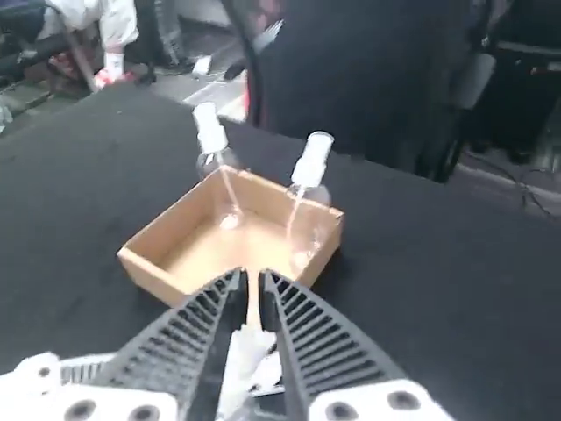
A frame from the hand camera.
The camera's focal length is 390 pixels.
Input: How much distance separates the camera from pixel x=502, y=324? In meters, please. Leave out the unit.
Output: 0.334
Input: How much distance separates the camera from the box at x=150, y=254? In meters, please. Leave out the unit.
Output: 0.391
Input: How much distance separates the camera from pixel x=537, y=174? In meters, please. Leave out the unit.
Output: 1.428
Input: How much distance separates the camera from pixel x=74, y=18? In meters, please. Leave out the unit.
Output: 1.553
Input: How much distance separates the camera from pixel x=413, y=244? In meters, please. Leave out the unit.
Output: 0.392
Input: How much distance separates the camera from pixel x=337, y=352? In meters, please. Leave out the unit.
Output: 0.092
